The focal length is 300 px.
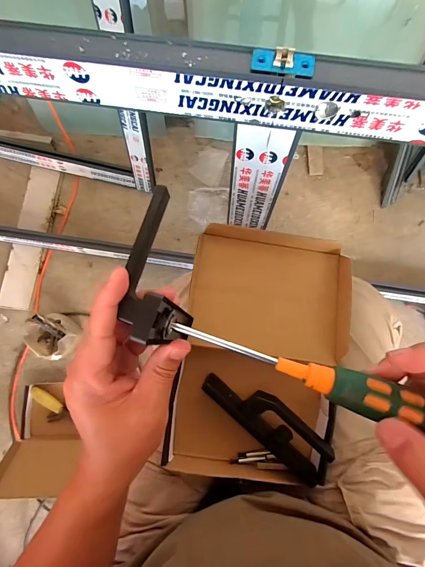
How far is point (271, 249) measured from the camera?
1.299 feet

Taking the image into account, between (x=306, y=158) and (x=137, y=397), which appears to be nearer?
(x=137, y=397)

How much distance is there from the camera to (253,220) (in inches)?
21.87

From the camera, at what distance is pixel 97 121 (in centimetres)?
105.7

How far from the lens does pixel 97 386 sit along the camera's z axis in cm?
22.3

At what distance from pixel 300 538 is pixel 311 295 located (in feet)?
0.856

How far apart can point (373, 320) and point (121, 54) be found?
0.419m

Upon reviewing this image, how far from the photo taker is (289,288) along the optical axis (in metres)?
0.397

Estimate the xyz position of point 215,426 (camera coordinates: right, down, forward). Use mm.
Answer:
(3, 192, 407)

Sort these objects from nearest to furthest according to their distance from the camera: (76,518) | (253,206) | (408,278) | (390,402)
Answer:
(390,402), (76,518), (253,206), (408,278)

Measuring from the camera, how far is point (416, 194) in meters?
1.000

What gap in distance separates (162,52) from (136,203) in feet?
2.451

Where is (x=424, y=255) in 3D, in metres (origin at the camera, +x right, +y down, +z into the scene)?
(0.677, -0.089, 0.968)

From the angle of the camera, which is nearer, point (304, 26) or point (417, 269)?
point (417, 269)

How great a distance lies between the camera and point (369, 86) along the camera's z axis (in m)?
0.293

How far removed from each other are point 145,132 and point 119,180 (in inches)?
9.29

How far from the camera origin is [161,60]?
28.7 centimetres

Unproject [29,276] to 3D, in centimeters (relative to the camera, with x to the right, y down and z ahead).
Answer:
(-57.6, -2.2, 95.3)

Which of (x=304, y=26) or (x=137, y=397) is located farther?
(x=304, y=26)

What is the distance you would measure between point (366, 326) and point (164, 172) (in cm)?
86.6

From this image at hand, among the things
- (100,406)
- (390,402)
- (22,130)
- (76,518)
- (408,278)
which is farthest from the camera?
(22,130)

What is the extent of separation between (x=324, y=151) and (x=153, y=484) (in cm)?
106.7

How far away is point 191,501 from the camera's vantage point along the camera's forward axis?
1.261 ft
